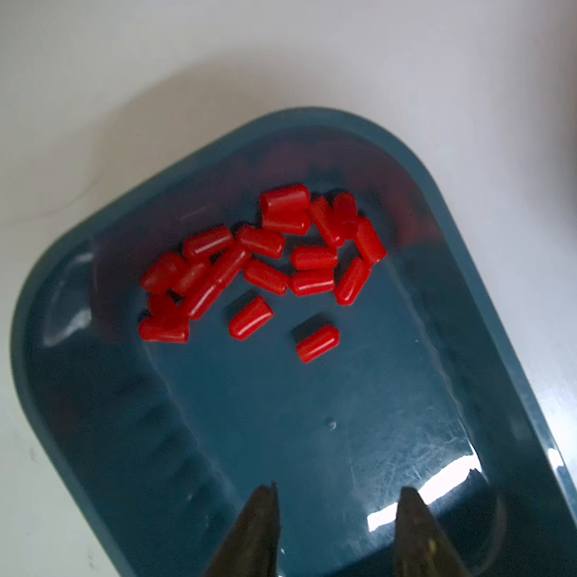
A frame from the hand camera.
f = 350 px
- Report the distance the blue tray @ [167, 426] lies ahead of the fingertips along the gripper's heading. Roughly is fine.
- Around 7 cm to go.
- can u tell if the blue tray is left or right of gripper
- I'm going with left.
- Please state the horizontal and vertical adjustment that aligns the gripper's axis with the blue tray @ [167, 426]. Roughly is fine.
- Go 9 cm to the left and 5 cm down.
